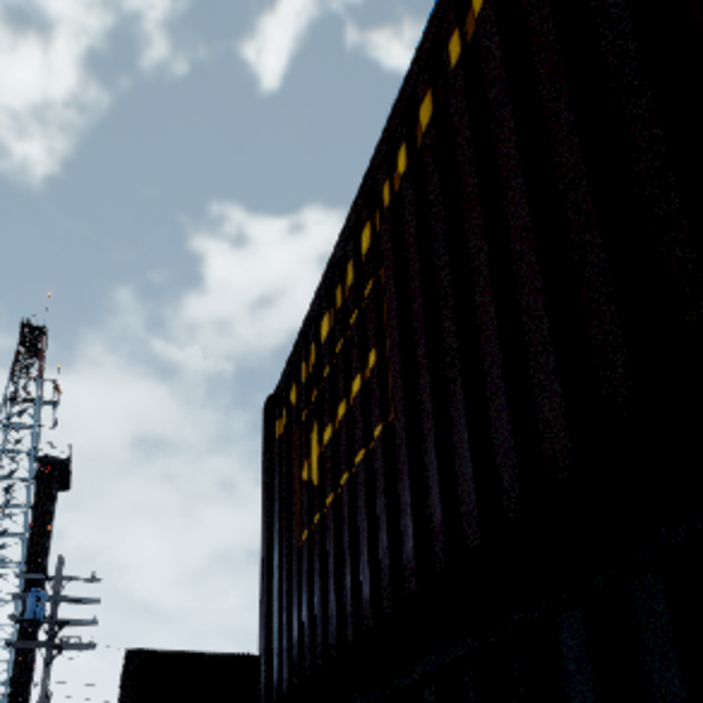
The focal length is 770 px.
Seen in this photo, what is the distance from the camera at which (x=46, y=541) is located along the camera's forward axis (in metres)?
44.9

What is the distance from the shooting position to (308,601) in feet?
15.8

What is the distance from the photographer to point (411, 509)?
11.1 ft

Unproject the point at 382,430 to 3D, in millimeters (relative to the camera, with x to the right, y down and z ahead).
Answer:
(158, 438, 3944)

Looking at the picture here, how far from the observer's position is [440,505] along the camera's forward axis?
311 centimetres

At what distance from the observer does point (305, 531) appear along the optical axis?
5145 millimetres

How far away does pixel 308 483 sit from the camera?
5.30 metres

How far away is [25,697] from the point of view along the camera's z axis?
39.3 m

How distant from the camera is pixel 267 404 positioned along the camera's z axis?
22.7 feet

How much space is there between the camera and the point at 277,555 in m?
5.91
